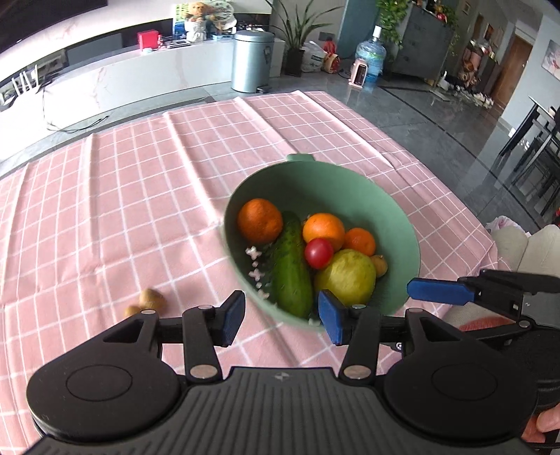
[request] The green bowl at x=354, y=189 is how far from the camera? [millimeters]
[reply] Estimated at 304mm.
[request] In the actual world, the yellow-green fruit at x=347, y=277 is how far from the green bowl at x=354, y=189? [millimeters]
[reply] I get 120mm.
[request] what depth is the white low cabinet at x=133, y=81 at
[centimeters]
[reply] Looks like 118.2cm.
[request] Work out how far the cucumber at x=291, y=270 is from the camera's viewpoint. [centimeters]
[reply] The camera is 22.4cm from the cucumber at x=291, y=270.
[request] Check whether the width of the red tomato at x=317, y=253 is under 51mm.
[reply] yep
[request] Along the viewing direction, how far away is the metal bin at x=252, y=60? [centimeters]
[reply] It's roughly 130.0cm from the lens.
